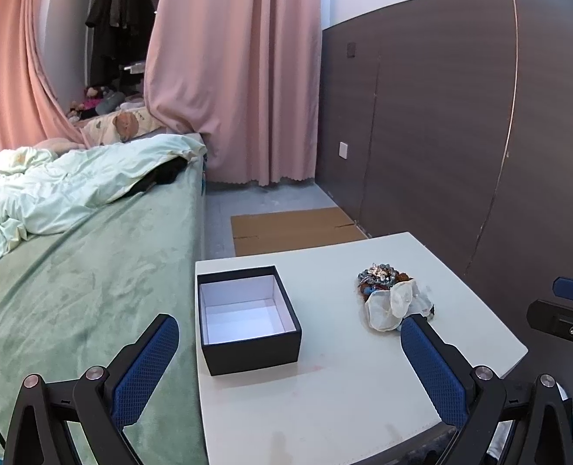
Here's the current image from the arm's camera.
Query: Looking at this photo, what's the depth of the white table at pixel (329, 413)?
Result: About 22.7 cm
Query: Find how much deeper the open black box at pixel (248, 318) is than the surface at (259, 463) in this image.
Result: About 16.4 cm
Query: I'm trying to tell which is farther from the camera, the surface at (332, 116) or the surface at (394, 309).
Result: The surface at (332, 116)
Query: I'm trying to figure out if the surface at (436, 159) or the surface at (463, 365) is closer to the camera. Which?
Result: The surface at (463, 365)
